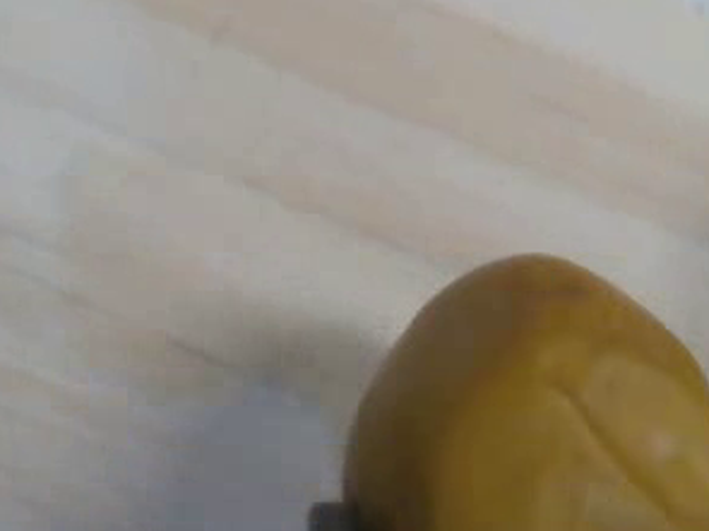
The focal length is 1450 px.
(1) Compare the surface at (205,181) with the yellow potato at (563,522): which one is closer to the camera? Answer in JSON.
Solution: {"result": "yellow potato at (563,522)"}
